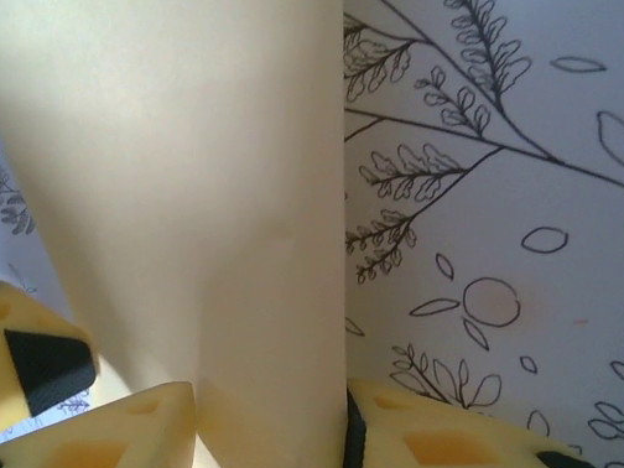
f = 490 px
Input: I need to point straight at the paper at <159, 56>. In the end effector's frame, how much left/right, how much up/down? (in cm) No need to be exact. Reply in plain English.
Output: The in-plane displacement from the gripper axis to the paper at <159, 56> amounts to 2 cm to the left and 6 cm up.
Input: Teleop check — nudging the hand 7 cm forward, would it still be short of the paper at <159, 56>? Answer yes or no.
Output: No.
